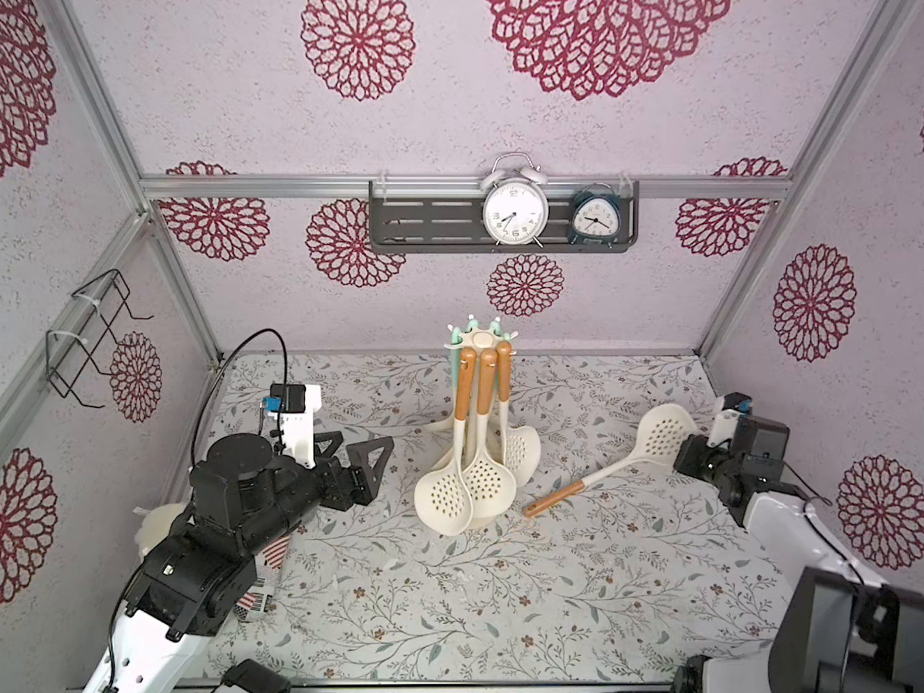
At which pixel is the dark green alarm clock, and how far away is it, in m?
(597, 218), 0.913 m
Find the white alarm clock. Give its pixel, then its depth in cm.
(516, 207), 88.9 cm
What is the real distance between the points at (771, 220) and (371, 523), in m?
0.956
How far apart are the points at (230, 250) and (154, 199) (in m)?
0.159
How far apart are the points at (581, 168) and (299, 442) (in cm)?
73.3
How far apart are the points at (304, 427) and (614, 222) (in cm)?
66.9
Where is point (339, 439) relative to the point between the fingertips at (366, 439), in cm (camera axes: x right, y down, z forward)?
-3.9, 0.1, 2.0
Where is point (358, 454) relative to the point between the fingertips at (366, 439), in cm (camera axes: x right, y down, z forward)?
0.4, 0.9, -9.8
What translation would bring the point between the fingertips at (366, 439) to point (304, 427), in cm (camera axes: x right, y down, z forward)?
-5.5, -2.0, -9.3
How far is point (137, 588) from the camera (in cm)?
44.4
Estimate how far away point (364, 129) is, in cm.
88.0
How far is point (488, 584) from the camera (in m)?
0.889
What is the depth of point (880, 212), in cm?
79.2
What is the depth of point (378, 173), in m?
0.925
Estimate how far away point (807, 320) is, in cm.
95.2
